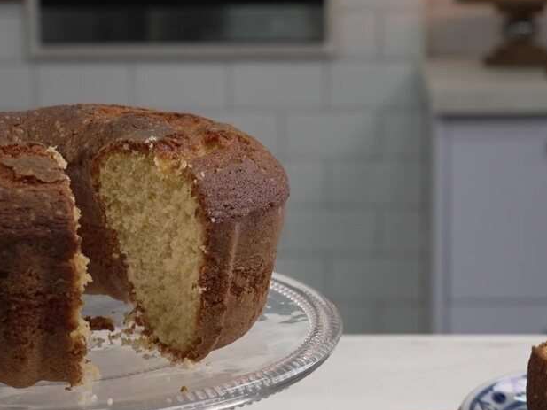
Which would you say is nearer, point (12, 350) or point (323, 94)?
point (12, 350)

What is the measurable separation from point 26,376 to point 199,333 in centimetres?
15

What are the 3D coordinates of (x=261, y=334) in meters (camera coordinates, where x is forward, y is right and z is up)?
(1.00, -0.01, -0.11)

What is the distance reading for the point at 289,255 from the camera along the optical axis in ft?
9.95

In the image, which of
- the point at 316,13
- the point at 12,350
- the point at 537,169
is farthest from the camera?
the point at 316,13

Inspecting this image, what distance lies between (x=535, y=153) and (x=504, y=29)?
0.55 metres

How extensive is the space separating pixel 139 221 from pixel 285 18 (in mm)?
2007

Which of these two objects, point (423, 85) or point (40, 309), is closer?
point (40, 309)

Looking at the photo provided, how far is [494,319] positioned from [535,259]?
145 millimetres

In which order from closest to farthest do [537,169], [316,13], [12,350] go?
[12,350] → [537,169] → [316,13]

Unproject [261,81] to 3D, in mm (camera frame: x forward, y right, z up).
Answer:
(2925, -30, 297)

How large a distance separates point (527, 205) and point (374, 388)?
1.27 metres

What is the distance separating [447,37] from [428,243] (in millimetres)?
609

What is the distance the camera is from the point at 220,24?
295 cm

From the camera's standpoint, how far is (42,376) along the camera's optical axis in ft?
2.90

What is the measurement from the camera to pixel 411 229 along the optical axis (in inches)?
118

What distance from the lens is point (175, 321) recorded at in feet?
3.21

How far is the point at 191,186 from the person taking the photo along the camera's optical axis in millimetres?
944

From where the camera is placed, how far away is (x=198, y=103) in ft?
9.67

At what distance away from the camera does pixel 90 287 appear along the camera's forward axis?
1074 mm

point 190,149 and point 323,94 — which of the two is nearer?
point 190,149

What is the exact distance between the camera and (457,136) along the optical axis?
2393mm

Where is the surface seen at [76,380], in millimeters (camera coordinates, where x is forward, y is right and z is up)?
(881, -143, -127)
